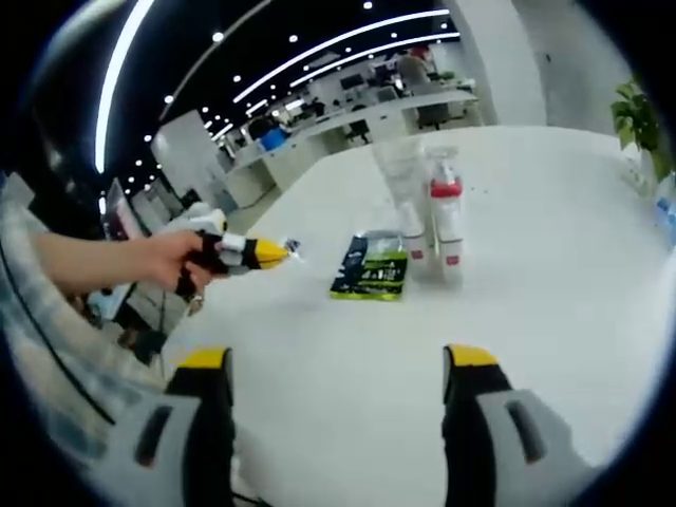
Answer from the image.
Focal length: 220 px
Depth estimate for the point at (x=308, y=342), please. About 0.290 metres
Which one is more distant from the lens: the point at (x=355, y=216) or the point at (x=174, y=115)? The point at (x=174, y=115)
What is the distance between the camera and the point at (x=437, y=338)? About 0.222 metres
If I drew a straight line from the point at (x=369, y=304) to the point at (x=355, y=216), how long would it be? About 0.249 metres
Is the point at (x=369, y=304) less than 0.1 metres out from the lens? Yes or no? No
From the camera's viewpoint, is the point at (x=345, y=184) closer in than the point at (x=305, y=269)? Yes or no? No
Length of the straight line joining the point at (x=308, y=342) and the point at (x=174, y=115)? About 5.083 metres
